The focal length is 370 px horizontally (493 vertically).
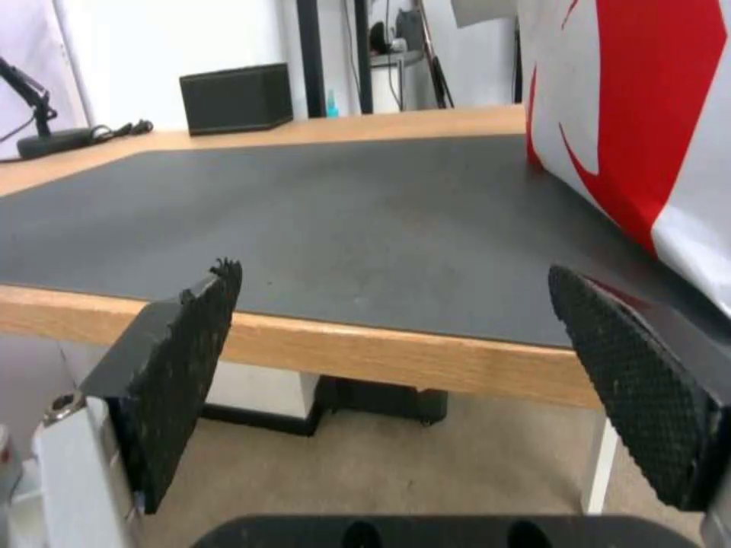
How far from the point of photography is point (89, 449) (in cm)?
6.6

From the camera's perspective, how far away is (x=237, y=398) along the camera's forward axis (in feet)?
4.125

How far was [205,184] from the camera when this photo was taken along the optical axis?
1.574 feet

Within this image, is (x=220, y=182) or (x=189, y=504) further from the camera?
(x=189, y=504)

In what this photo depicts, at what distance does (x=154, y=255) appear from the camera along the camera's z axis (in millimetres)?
320

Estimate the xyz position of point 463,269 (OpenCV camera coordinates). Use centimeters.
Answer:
(6.5, -0.1, 25.4)

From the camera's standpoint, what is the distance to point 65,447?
67mm

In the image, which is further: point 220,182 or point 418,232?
point 220,182

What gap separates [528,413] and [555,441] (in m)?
0.105

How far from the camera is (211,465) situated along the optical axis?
1170 mm

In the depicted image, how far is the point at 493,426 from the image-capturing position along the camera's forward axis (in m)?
1.157

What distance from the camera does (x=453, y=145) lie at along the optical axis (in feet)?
1.652

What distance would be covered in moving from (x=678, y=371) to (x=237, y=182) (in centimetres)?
47.4

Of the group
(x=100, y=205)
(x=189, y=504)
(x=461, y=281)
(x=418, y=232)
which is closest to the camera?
(x=461, y=281)

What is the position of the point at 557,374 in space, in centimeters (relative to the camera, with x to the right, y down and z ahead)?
(10.2, 4.1, 19.9)

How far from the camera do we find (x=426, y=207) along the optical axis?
1.119ft

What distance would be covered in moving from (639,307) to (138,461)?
0.119m

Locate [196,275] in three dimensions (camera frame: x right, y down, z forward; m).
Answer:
(-0.130, 0.002, 0.281)

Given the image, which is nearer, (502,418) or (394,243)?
(394,243)

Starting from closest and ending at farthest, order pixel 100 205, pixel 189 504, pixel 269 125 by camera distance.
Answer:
pixel 100 205, pixel 269 125, pixel 189 504

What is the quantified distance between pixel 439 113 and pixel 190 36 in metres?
0.625

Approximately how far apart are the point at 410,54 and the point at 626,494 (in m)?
1.910

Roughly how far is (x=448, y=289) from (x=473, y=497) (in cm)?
90.7
